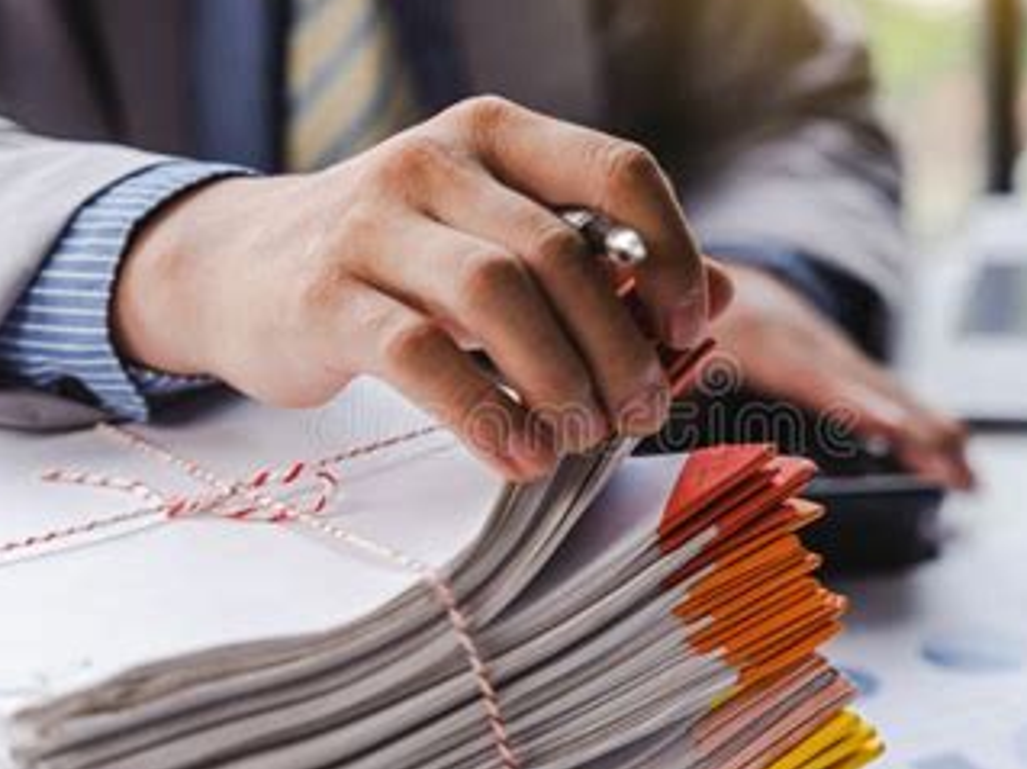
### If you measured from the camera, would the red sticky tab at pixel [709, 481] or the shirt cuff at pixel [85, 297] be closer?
the red sticky tab

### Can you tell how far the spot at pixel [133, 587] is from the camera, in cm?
approximately 63.7 cm

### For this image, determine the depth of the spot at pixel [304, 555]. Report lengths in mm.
approximately 647 mm

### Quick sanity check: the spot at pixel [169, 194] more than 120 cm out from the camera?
nope

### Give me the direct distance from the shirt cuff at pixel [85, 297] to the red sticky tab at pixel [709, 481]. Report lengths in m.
approximately 0.227 m

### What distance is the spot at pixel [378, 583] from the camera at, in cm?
approximately 62.4 cm

